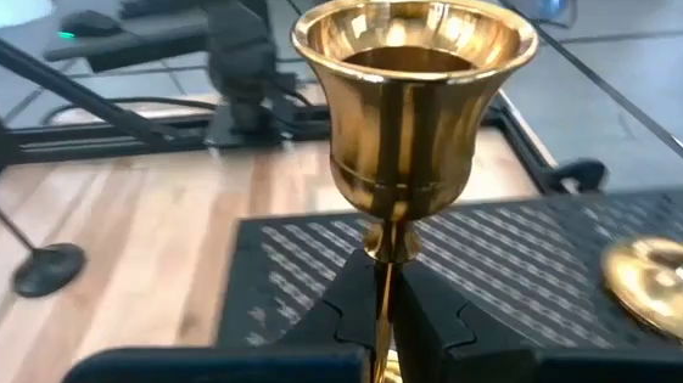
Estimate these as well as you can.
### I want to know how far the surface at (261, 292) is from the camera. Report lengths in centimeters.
Close to 22.4 centimeters.

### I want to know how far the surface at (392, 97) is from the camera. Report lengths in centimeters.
Close to 7.0 centimeters.

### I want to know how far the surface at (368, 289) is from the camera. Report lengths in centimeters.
Close to 7.8 centimeters.

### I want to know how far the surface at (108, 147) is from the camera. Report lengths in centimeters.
Close to 55.4 centimeters.

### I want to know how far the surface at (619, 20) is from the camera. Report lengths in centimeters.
Close to 282.8 centimeters.

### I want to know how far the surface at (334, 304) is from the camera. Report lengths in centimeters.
Close to 7.2 centimeters.

